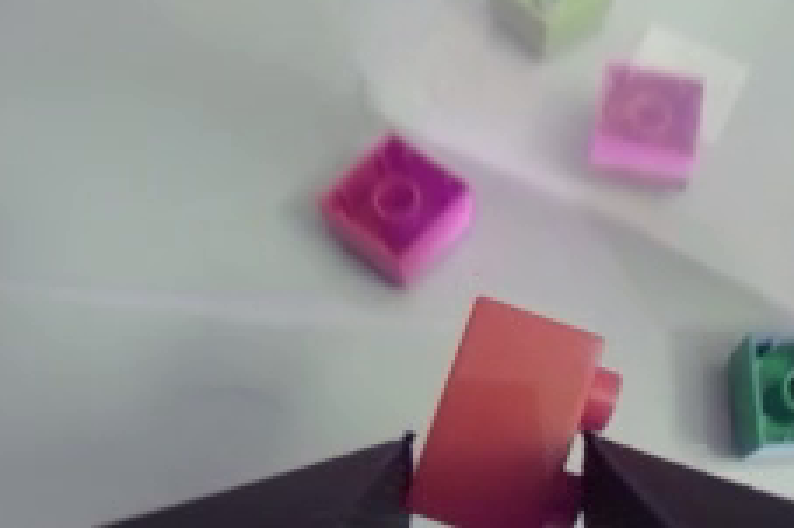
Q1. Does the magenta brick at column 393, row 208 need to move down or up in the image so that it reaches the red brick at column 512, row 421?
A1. Down.

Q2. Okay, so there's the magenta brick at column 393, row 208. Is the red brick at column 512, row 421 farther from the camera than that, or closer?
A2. Closer.

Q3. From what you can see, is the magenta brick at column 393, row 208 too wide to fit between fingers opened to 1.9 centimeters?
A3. Yep.

